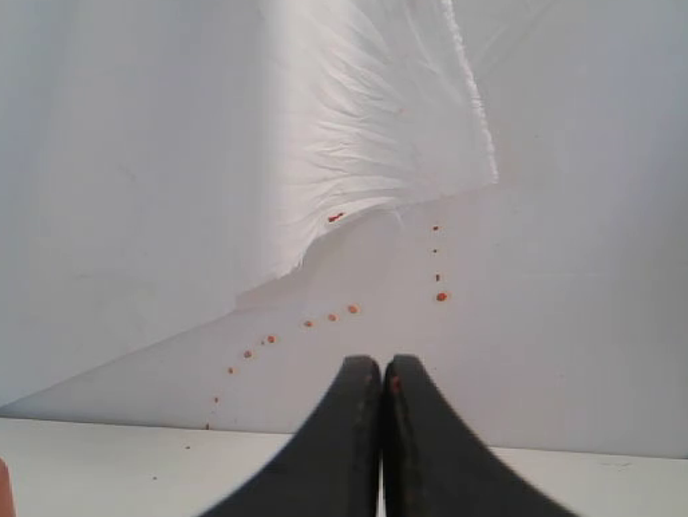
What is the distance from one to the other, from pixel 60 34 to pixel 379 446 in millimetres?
554

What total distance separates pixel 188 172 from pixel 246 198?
2.46 inches

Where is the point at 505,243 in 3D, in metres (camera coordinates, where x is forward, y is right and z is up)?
(0.562, 0.139, 0.013)

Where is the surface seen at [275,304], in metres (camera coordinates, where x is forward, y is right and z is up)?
(0.624, -0.065, -0.043)

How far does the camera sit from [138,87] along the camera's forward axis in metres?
0.55

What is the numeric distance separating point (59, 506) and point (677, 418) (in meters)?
0.53

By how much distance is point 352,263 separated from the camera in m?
0.60

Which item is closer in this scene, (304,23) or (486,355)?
(304,23)

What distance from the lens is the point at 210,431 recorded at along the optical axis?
0.67m

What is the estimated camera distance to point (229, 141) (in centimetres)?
54.0

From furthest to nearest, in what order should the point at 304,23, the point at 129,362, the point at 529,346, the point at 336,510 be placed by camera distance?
1. the point at 129,362
2. the point at 529,346
3. the point at 304,23
4. the point at 336,510

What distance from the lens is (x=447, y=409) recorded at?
0.10 meters

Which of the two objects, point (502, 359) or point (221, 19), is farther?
point (502, 359)

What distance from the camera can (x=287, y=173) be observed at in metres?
0.52

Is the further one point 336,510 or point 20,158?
point 20,158

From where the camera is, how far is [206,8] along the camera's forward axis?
0.51 metres

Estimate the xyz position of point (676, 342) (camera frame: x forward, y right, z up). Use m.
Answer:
(0.554, 0.283, -0.071)

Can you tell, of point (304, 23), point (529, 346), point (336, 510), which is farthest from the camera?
point (529, 346)

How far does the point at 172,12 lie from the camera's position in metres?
0.52

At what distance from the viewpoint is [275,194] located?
0.53 m

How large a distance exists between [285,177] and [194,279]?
15.1 cm

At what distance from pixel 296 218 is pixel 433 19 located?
0.19 meters

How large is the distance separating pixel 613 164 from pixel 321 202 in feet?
0.78
